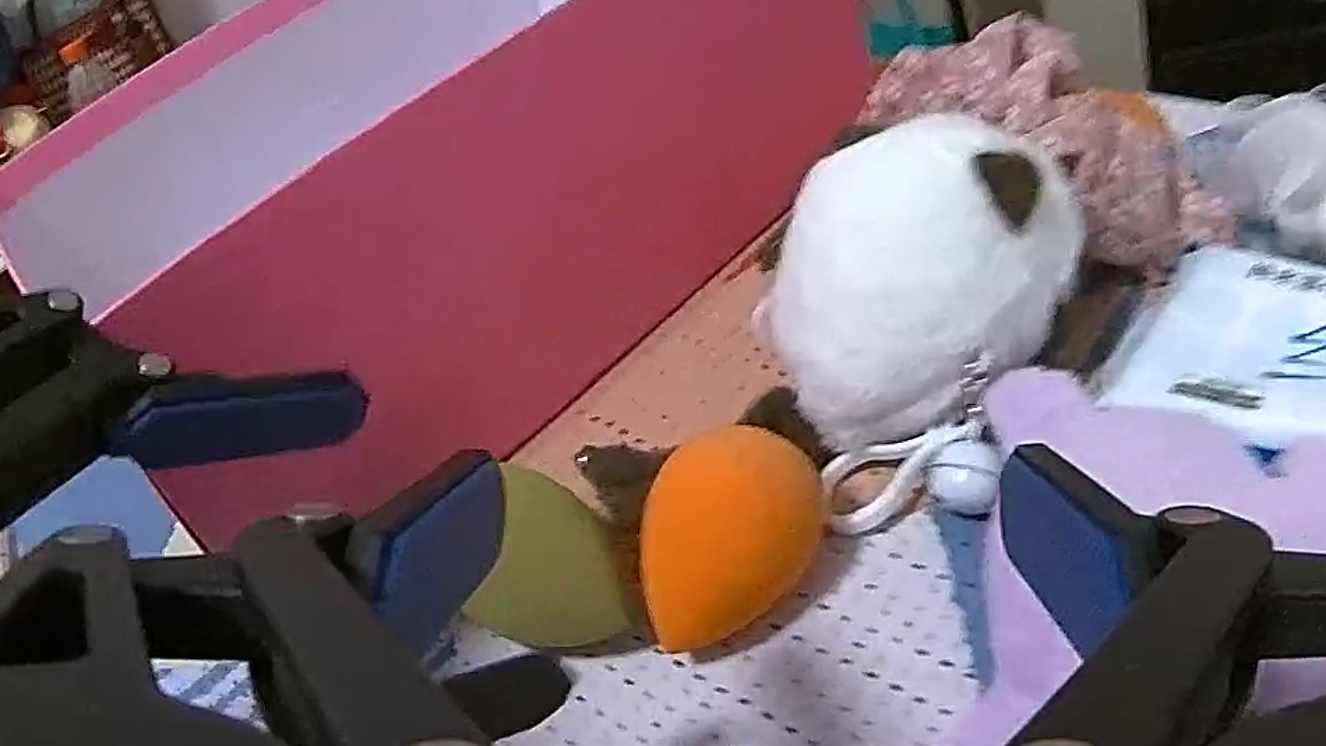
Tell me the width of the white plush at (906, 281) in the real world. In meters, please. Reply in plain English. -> The white plush at (906, 281) has a width of 0.083 meters.
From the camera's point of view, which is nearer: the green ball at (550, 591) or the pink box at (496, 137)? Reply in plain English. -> Of the green ball at (550, 591) and the pink box at (496, 137), nearest the camera position is the green ball.
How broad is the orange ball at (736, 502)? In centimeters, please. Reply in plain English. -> The orange ball at (736, 502) measures 4.3 centimeters across.
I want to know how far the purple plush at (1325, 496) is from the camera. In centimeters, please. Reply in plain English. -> In camera coordinates, the purple plush at (1325, 496) has a depth of 17.5 centimeters.
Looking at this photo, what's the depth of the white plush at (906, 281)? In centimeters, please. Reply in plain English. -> The z-distance from the camera to the white plush at (906, 281) is 23.5 centimeters.
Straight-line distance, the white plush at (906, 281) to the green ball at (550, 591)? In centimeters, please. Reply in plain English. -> The actual distance between the white plush at (906, 281) and the green ball at (550, 591) is close to 10.7 centimeters.
